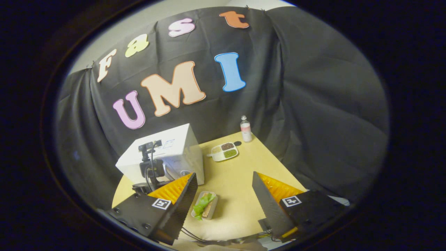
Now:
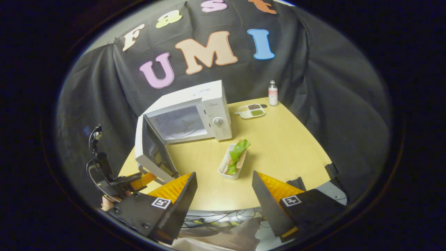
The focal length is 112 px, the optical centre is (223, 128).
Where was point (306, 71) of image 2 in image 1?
[281, 94]
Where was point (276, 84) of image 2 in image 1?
[249, 118]
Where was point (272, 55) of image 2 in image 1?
[243, 83]
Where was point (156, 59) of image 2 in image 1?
[126, 97]
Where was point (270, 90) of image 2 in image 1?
[242, 127]
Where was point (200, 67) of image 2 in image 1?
[168, 108]
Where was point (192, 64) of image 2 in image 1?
[160, 105]
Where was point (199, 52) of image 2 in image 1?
[165, 90]
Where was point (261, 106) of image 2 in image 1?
[235, 144]
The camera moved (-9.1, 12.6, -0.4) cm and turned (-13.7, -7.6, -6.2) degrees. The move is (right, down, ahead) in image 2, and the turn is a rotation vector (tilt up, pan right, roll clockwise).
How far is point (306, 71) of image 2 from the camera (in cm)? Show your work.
In image 1: (281, 94)
Lens distortion: too large to triangulate
Estimated depth ≈ 62.2 cm
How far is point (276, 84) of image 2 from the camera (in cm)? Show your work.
In image 1: (249, 118)
Lens distortion: too large to triangulate
Estimated depth ≈ 73.1 cm
